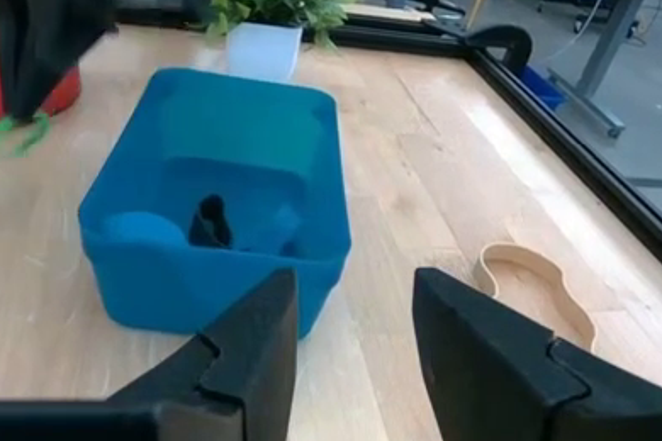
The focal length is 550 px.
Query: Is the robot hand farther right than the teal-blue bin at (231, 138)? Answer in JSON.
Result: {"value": true}
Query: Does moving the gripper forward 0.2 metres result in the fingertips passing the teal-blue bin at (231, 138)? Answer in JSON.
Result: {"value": false}
